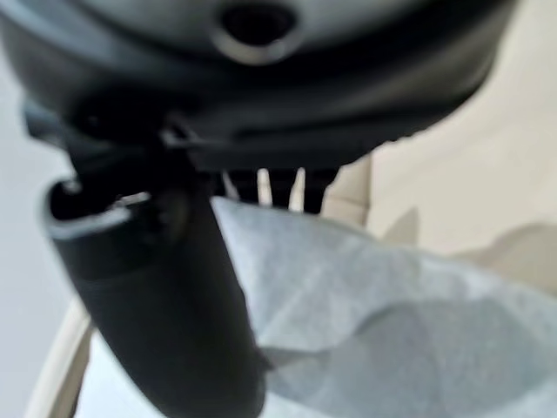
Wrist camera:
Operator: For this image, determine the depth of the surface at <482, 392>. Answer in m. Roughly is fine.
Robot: Depth: 0.09 m.
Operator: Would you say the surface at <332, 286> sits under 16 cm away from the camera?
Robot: yes
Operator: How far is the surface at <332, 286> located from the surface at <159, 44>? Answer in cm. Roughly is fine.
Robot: Roughly 9 cm.
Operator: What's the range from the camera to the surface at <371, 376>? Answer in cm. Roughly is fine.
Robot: Its depth is about 9 cm.
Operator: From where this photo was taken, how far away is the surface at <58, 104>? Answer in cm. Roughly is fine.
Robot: I'd say 5 cm.
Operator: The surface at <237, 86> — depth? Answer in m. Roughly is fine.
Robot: Looks like 0.05 m.
